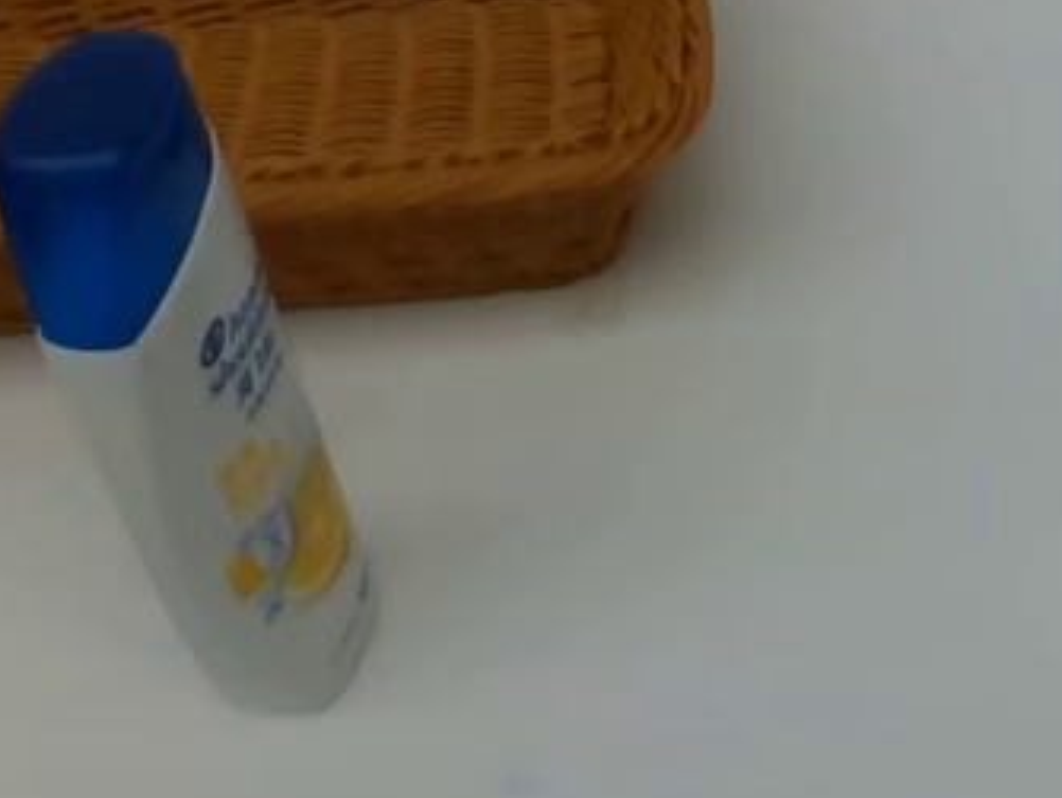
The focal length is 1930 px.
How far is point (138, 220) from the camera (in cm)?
36.5
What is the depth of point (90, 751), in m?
0.476
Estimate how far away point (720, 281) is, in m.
0.578
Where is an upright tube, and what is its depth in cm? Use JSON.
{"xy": [195, 411], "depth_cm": 39.3}
